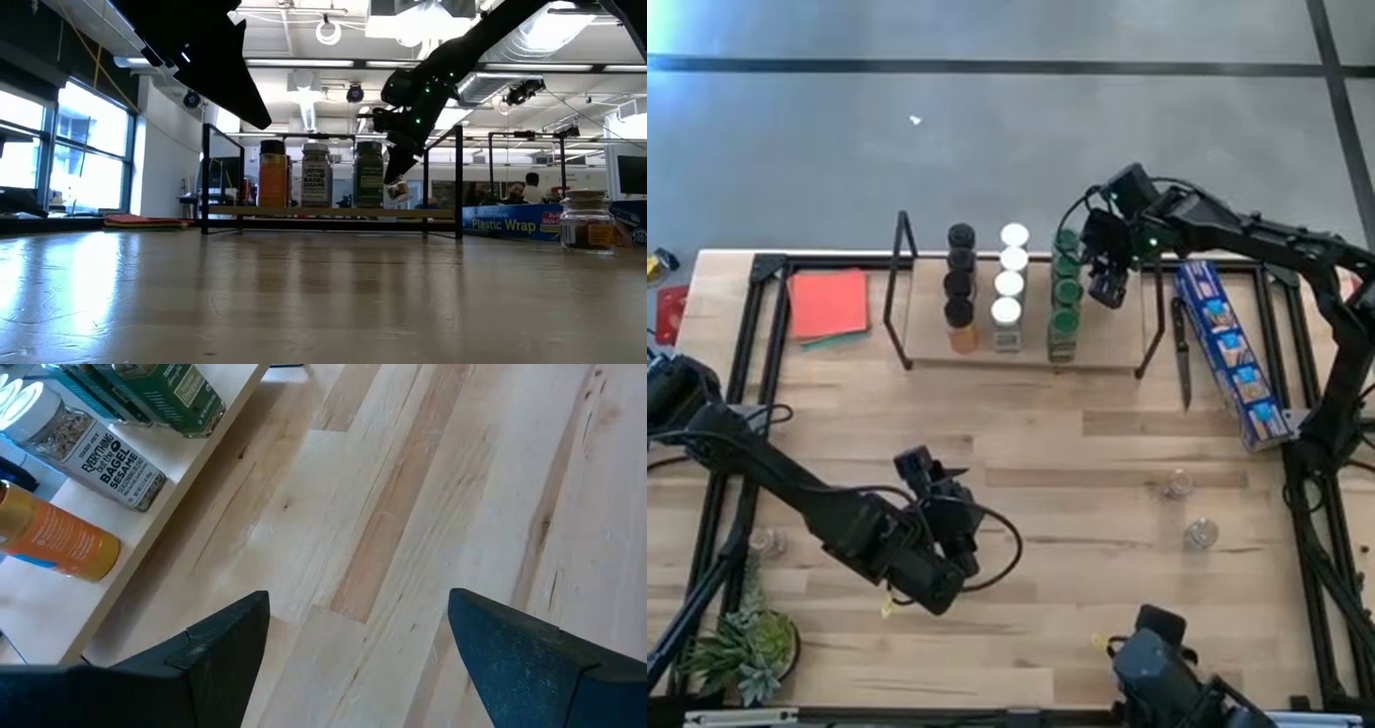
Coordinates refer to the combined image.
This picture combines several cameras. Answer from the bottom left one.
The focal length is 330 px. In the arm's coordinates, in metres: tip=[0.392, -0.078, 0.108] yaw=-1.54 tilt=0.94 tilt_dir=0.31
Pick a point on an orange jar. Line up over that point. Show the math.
Orange jar: at (56, 539)
Where the gripper would land: (408, 667)
Offset right in the picture ≈ -0.236 m
Offset up in the picture ≈ 0.090 m
Picture right, in the arm's axes = (cos(yaw), sin(yaw)) = (cos(-1.54), sin(-1.54)) = (0.031, -1.000)
Picture up, in the arm's axes = (-sin(yaw), cos(yaw)) = (1.000, 0.031)
Move = offset right × picture right + offset up × picture up = -0.236 × (0.031, -1.000) + 0.090 × (1.000, 0.031) = (0.083, 0.239) m
Goal = tip + move = (0.392, -0.078) + (0.083, 0.239) = (0.475, 0.161) m
Length of the move = √(0.083² + 0.239²) = 0.253 m
Lined up before the move (within 0.02 m)? 0.253 ≥ 0.02, so no
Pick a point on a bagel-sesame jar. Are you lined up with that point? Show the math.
Bagel-sesame jar: at (96, 453)
Where the gripper would land: (408, 667)
Offset right in the picture ≈ -0.205 m
Offset up in the picture ≈ 0.154 m
Picture right, in the arm's axes = (cos(yaw), sin(yaw)) = (cos(-1.54), sin(-1.54)) = (0.031, -1.000)
Picture up, in the arm's axes = (-sin(yaw), cos(yaw)) = (1.000, 0.031)
Move = offset right × picture right + offset up × picture up = -0.205 × (0.031, -1.000) + 0.154 × (1.000, 0.031) = (0.148, 0.210) m
Goal = tip + move = (0.392, -0.078) + (0.148, 0.210) = (0.540, 0.132) m
Length of the move = √(0.148² + 0.210²) = 0.257 m
Lined up (within 0.02 m)? 0.257 ≥ 0.02, so no
